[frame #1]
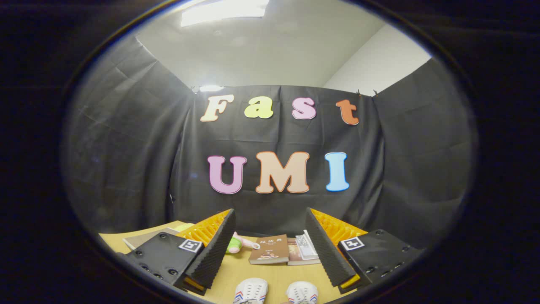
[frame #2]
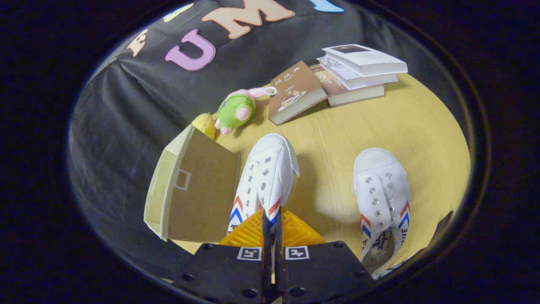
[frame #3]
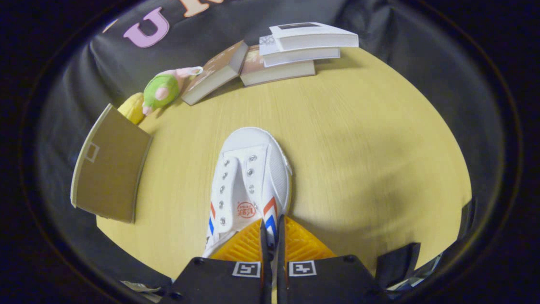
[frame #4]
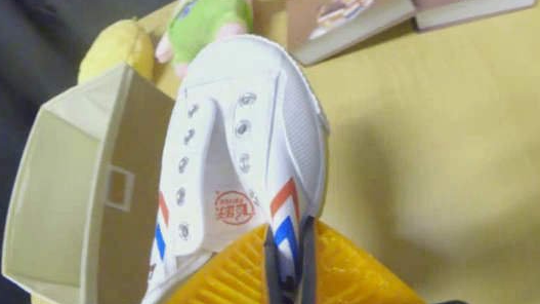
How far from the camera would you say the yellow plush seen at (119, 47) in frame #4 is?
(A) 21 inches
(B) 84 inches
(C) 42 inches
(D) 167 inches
A
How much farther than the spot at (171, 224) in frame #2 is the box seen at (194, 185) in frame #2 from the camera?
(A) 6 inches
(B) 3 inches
B
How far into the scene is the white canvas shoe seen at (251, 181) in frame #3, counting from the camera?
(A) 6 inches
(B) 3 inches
A
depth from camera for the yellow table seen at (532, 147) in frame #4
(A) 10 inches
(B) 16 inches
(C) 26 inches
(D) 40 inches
A
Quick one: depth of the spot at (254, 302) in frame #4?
4 inches.
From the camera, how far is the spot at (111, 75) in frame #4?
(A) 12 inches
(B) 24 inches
A
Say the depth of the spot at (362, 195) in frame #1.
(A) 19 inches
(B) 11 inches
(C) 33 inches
C
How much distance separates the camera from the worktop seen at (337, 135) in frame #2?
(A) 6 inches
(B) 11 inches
B
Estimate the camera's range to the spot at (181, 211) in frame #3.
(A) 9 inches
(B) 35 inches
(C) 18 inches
A
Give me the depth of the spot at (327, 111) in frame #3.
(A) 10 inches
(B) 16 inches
A
